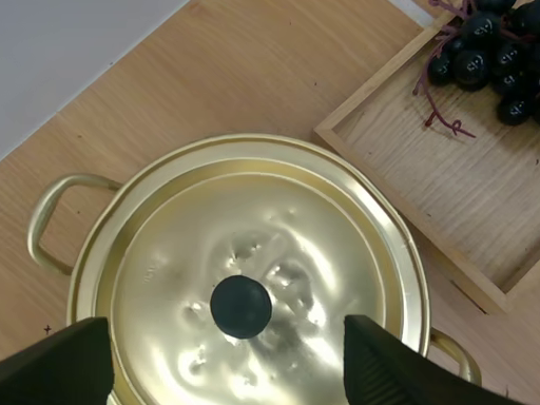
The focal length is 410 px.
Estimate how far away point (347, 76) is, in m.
0.294
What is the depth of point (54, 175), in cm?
28.8
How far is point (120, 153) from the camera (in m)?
0.290
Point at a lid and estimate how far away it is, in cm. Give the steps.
Position in the image: (228, 261)
Opposite edges: (70, 310), (427, 310)
Size in pixels = 427 - 70 = 357 px
Physical size ≈ 17.0 cm
Distance from the camera = focal length * physical size / size in pixels = 410 * 17.0 / 357 = 19.5 cm
